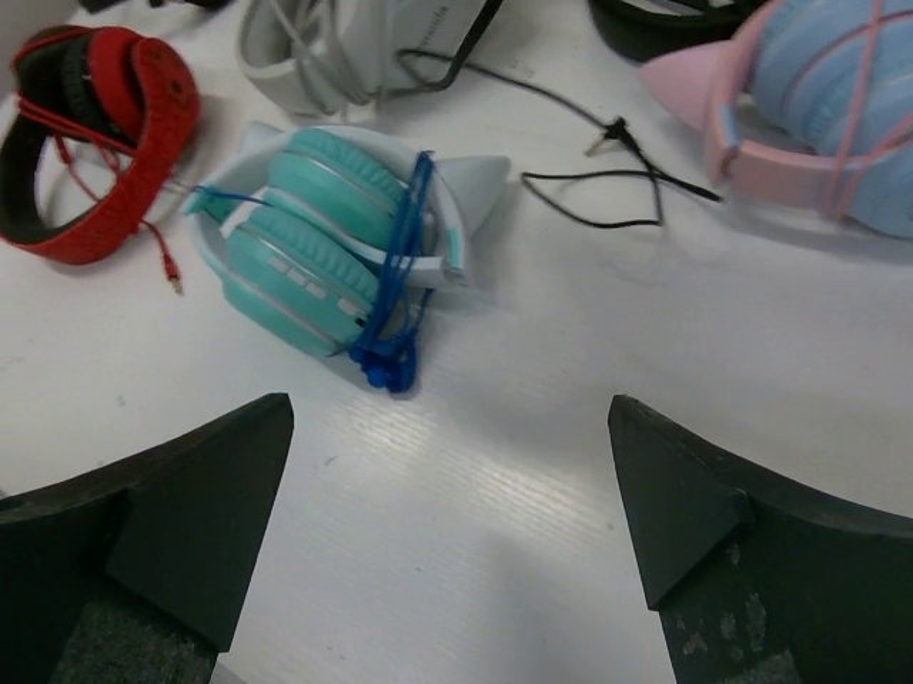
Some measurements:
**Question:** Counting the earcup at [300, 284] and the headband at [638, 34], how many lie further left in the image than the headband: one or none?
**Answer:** One.

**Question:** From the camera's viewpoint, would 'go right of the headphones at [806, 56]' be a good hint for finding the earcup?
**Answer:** No.

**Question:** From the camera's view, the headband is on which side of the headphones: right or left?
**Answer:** Left.

